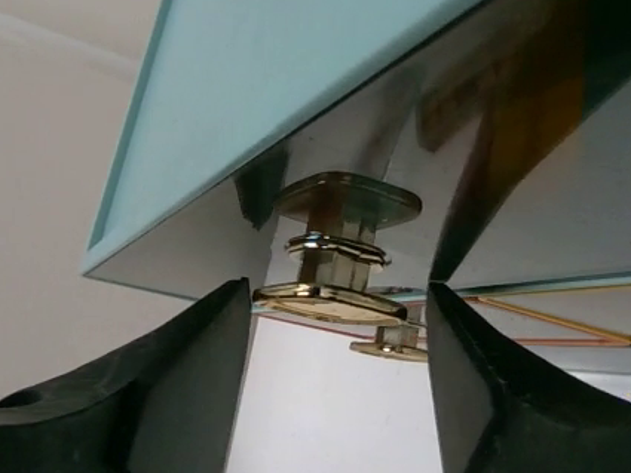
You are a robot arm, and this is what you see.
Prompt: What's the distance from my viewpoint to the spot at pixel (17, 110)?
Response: approx. 0.691 meters

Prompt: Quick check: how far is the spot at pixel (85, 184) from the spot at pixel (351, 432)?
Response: approx. 0.446 meters

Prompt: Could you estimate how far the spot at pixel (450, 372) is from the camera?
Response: approx. 0.105 meters

